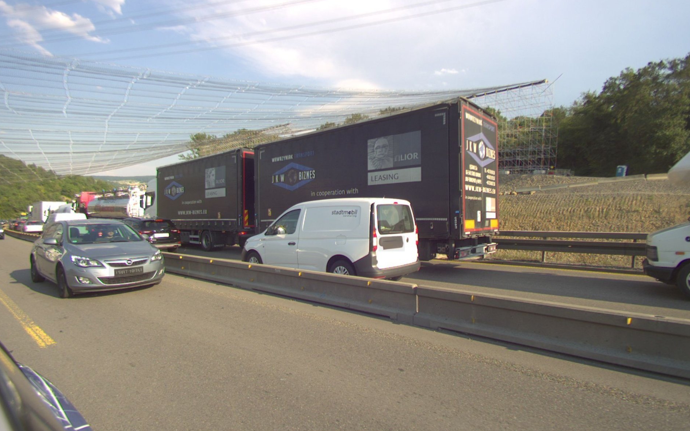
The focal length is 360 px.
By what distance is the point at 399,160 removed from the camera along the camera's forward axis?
919 cm

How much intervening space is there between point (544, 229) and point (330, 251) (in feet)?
22.2

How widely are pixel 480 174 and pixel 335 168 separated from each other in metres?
3.91

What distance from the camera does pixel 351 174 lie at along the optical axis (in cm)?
1017

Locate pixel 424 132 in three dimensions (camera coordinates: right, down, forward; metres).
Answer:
(1.92, -1.94, 8.80)

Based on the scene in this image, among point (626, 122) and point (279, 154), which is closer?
point (279, 154)

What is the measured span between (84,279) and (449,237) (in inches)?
305

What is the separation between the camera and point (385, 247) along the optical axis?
608 centimetres

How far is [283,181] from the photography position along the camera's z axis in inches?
476

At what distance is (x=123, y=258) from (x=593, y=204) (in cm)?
6433

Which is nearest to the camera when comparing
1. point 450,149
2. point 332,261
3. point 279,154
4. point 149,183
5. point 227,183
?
point 332,261

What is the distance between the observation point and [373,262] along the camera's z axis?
20.4ft

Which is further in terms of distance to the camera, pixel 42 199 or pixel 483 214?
pixel 42 199

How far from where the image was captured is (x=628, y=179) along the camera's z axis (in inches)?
2271

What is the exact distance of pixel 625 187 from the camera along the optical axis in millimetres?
56881

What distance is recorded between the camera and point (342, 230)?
22.1 ft

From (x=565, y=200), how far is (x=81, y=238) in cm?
6578

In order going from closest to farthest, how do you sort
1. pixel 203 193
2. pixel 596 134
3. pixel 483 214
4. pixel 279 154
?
pixel 483 214 < pixel 279 154 < pixel 203 193 < pixel 596 134

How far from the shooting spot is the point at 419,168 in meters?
8.78

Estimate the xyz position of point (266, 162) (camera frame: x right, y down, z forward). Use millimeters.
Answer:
(-2721, -1779, 12654)

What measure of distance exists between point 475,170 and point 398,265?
3811mm

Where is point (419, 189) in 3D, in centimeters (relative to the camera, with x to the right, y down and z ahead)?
(180, -62, 889)

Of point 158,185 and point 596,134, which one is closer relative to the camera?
point 158,185
